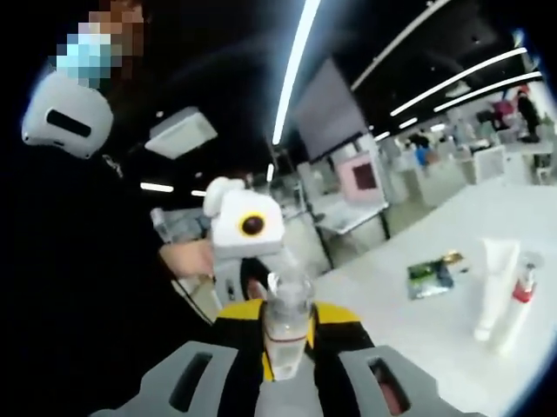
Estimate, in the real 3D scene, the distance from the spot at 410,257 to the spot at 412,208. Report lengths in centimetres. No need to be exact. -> 296 cm
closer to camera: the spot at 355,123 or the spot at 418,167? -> the spot at 355,123
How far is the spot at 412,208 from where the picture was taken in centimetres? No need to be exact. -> 279 cm
